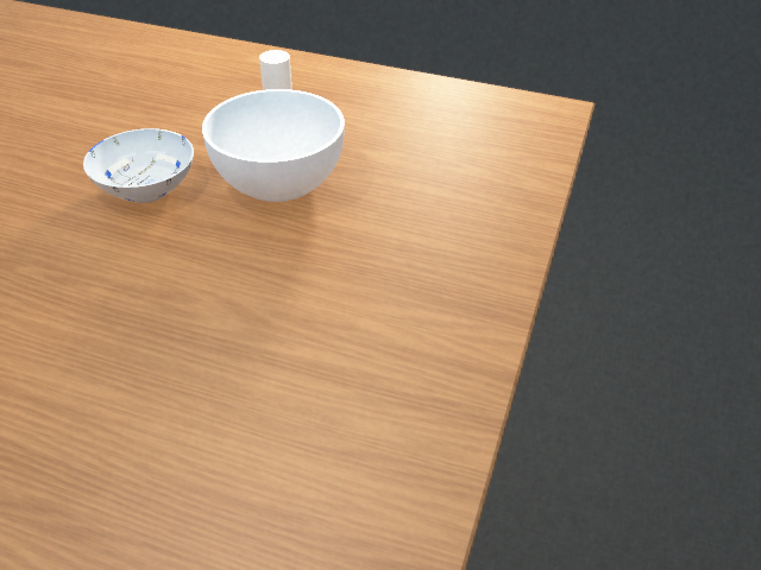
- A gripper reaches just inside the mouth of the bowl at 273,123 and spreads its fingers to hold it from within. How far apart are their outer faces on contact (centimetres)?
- 12.0 centimeters.
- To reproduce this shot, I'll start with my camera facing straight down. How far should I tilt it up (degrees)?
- 47 degrees.
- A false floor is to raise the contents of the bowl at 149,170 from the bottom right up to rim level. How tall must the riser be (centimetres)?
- 2.9 centimeters.
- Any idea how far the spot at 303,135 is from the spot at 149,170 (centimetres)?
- 15.3 centimeters.
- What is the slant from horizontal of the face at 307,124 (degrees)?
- 70 degrees.
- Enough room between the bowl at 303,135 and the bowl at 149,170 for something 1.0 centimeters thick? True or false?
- True.
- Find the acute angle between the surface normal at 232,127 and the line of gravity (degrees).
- 75 degrees.
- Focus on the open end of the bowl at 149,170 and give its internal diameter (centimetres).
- 9.5 centimeters.
